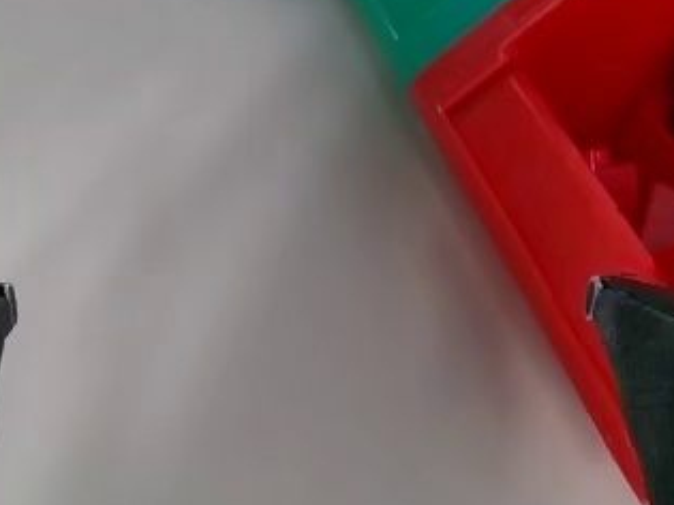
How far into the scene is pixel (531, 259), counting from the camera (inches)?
8.1 in
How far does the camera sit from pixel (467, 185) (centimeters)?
22.1 cm
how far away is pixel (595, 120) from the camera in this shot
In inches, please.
9.7 in
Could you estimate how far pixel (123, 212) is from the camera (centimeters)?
22.4 cm
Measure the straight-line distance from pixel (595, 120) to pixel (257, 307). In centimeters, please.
11.1 cm
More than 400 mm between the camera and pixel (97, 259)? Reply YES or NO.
NO
